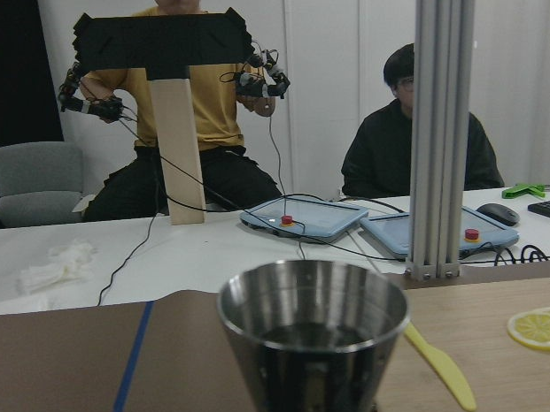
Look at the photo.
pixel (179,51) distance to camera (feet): 3.4
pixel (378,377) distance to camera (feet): 0.7
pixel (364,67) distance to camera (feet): 7.9
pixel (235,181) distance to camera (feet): 4.6
